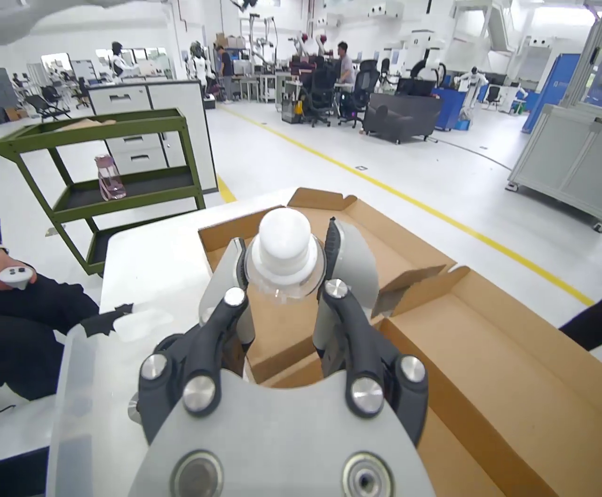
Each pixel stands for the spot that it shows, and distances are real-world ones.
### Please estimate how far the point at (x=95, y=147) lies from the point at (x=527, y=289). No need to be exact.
441 cm

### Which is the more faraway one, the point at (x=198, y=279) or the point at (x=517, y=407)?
The point at (x=198, y=279)

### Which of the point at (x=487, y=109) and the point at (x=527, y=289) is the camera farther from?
The point at (x=487, y=109)

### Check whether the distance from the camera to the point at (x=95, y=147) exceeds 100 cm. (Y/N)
Y

